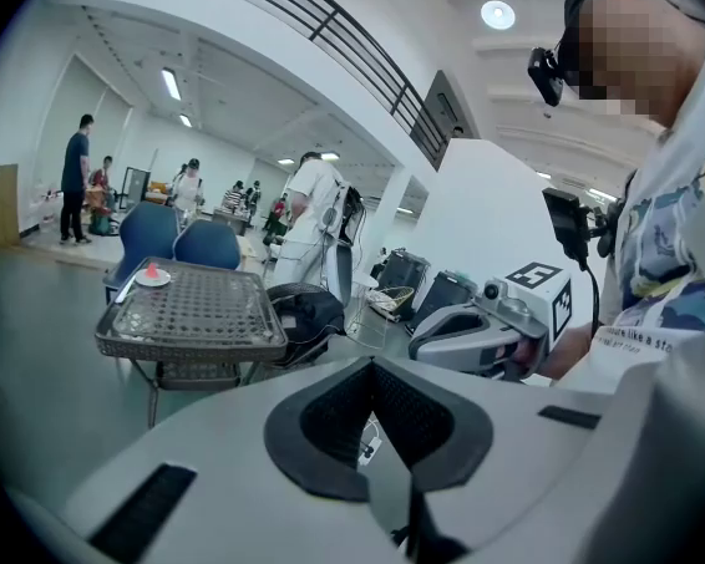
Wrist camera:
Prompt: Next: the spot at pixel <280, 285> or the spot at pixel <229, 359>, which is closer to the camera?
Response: spot at pixel <229, 359>

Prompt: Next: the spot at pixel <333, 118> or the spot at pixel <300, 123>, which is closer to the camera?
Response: spot at pixel <333, 118>

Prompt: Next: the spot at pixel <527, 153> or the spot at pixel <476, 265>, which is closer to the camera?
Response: spot at pixel <476, 265>

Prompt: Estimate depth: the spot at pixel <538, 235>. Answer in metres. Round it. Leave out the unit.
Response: 2.2

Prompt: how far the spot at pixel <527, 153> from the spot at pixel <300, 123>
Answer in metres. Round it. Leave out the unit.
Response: 7.1

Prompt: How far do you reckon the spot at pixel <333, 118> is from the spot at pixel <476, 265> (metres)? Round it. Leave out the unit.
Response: 3.4

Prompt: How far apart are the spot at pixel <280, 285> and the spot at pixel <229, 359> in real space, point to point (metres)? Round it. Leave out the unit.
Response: 0.7

